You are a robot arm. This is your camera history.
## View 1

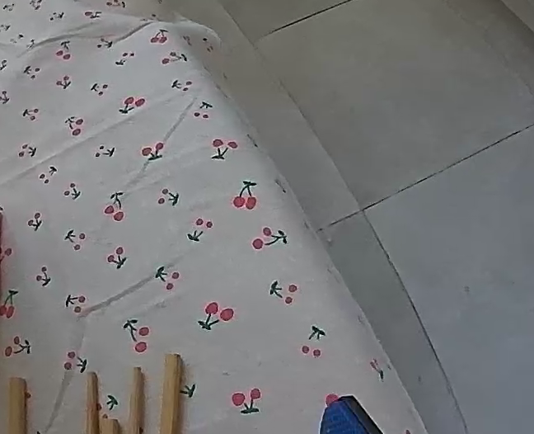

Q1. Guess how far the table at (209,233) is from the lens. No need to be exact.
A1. around 26 cm

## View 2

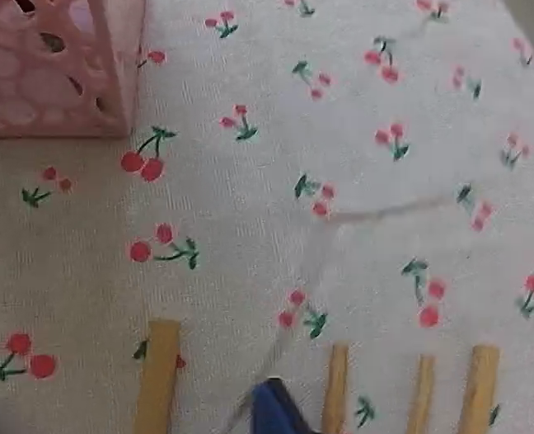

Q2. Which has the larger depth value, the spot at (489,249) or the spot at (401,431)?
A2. the spot at (489,249)

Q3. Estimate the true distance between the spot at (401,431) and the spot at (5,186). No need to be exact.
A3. around 13 cm

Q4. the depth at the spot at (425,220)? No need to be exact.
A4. around 14 cm

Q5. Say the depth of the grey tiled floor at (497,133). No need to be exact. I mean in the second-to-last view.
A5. around 56 cm

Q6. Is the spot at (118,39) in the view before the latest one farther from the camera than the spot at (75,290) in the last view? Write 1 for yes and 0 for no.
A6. 1

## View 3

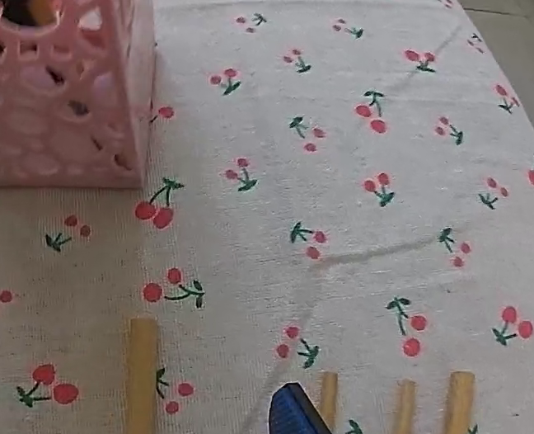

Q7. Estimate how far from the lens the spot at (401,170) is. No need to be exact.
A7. around 17 cm

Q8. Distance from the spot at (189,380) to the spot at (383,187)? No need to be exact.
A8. around 9 cm

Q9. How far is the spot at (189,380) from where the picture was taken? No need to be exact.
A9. around 14 cm

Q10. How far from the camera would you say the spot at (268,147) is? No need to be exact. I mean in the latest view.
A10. around 17 cm

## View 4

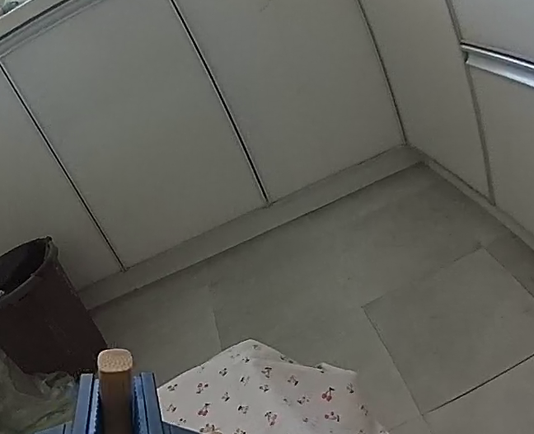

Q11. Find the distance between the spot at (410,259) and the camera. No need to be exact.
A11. around 105 cm

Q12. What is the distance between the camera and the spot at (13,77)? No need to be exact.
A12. around 99 cm

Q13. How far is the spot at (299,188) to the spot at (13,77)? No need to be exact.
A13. around 73 cm

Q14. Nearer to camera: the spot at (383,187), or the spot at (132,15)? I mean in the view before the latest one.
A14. the spot at (132,15)

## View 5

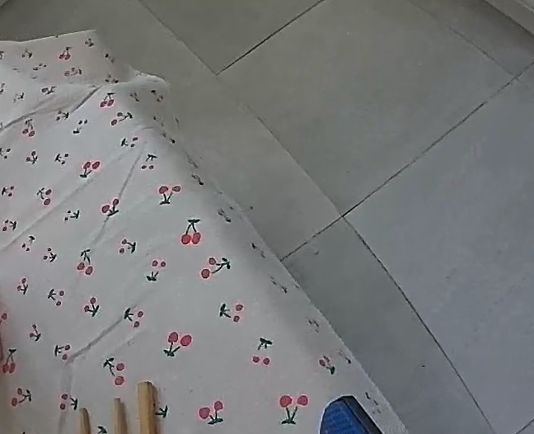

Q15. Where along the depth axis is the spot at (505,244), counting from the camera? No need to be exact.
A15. around 50 cm

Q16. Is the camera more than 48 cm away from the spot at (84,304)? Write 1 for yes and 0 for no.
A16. 0

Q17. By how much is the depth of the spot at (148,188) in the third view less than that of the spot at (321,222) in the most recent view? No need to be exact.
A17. 41 cm

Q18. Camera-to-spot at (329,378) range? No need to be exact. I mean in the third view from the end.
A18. around 14 cm

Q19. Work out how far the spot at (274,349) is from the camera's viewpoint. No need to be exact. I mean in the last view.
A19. around 25 cm

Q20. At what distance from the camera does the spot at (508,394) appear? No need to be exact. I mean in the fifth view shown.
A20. around 43 cm

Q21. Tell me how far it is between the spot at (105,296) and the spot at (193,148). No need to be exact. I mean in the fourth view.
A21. around 46 cm

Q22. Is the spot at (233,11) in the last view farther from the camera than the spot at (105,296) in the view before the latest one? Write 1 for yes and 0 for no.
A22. 0

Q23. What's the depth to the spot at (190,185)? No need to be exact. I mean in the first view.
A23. around 28 cm

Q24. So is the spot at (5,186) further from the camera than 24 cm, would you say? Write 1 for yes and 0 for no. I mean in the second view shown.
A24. 0

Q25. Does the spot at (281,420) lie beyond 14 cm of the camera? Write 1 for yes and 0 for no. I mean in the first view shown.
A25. 1

